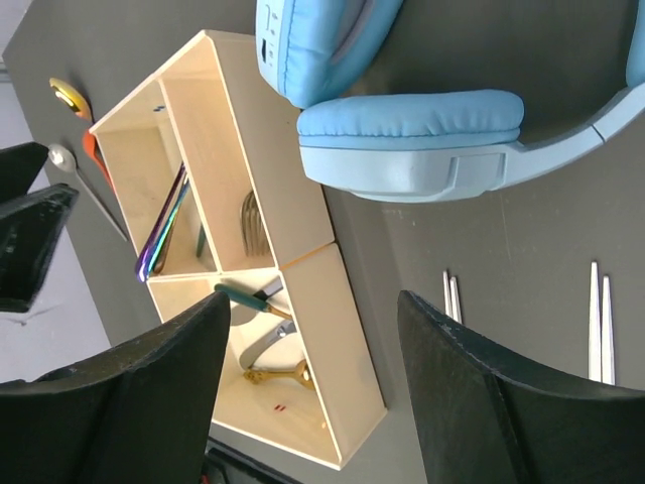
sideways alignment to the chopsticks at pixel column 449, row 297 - right 10 cm
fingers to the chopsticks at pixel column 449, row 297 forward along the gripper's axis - 7 cm
